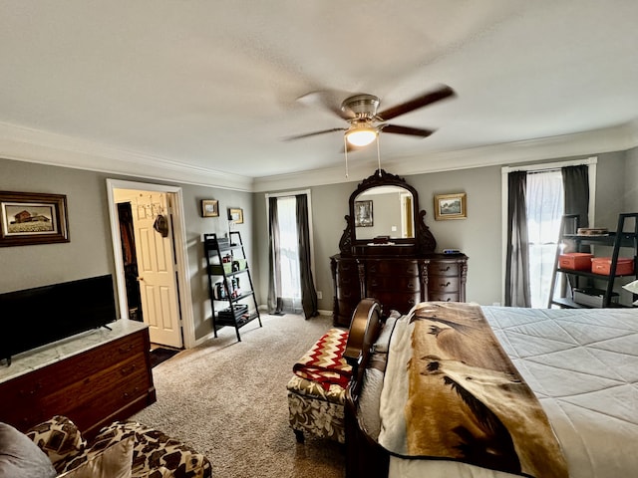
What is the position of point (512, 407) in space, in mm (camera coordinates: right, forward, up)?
(762, 1038, -664)

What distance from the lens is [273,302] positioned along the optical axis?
183 inches

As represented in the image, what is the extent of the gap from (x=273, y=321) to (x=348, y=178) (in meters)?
2.58

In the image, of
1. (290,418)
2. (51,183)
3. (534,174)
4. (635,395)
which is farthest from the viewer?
(534,174)

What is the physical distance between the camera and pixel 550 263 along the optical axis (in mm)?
3189

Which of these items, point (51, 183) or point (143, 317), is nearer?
point (51, 183)

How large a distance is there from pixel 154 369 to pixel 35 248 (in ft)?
5.58

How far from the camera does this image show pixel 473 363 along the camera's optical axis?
133 cm

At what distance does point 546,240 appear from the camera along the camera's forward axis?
3.19m

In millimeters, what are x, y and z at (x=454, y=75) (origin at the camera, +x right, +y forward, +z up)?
(790, 1544, 959)

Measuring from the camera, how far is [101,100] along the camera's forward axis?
1661 mm

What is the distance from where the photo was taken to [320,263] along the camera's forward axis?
4426mm

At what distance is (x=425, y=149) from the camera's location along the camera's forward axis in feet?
10.7

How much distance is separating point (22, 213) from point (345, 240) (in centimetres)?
341

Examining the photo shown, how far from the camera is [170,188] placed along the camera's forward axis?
3.27 metres

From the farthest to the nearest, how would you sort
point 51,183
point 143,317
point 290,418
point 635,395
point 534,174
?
point 143,317
point 534,174
point 51,183
point 290,418
point 635,395

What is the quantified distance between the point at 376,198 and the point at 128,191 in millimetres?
3483

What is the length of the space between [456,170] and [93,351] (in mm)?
4249

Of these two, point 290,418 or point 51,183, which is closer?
point 290,418

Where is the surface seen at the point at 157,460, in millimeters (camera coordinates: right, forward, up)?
(-802, 1308, -1099)

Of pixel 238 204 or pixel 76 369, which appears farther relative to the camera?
pixel 238 204

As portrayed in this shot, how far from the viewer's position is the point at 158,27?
3.56 feet

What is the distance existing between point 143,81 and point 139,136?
3.55 feet
